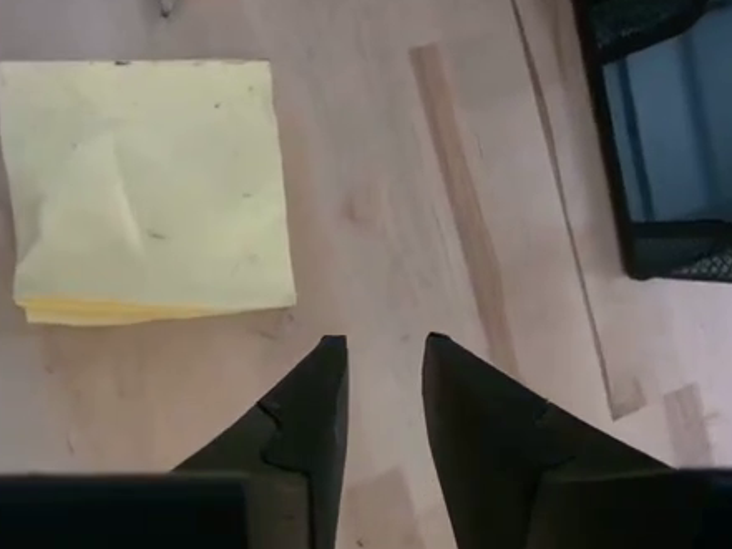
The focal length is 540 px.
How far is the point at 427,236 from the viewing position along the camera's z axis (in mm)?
188

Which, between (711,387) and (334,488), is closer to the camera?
(334,488)

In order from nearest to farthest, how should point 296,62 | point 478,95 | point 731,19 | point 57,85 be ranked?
1. point 57,85
2. point 296,62
3. point 478,95
4. point 731,19

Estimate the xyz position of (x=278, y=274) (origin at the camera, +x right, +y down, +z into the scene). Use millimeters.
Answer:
(-28, 0, 170)

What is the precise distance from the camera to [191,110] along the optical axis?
160mm

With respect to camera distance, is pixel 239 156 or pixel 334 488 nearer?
pixel 334 488

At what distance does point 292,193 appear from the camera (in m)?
0.172

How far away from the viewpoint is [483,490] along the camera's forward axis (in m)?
0.076

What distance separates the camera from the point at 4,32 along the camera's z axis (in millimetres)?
144

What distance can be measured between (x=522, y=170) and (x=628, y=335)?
0.264ft

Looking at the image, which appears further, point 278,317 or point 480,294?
point 480,294

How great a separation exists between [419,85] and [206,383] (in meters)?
0.120

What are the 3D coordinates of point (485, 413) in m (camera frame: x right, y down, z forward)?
(0.016, 0.019, 0.075)

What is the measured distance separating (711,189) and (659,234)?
0.170 feet

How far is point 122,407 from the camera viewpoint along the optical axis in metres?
0.159

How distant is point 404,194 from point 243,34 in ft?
0.236

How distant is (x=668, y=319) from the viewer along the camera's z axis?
22.3 cm

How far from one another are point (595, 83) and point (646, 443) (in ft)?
0.474

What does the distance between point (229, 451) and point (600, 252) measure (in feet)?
0.606

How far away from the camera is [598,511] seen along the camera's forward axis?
0.050 meters

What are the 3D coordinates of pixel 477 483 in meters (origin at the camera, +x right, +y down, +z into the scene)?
(0.016, 0.030, 0.079)

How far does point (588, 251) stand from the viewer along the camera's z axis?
209mm

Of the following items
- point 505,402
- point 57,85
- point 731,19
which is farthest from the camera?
point 731,19
